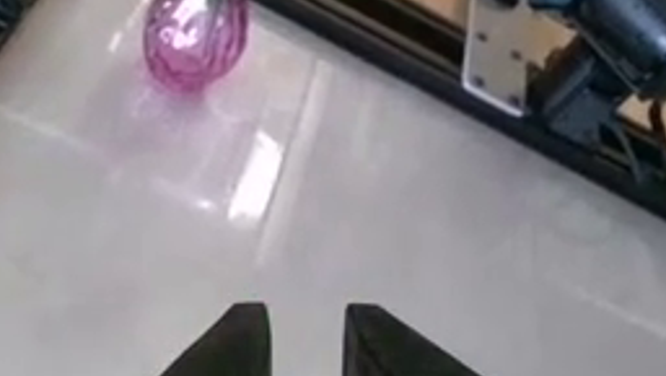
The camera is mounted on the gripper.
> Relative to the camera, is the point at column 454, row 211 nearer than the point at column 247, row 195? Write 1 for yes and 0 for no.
0
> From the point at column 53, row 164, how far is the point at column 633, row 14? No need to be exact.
0.37 m.
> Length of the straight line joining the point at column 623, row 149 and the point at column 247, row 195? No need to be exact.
0.32 m.
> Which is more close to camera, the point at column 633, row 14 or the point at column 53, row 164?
The point at column 53, row 164.
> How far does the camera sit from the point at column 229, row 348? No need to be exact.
0.09 m.
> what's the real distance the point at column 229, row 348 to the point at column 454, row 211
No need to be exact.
0.48 m.
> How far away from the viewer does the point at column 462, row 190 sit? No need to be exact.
0.57 m.
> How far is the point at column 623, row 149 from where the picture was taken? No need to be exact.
0.66 m.
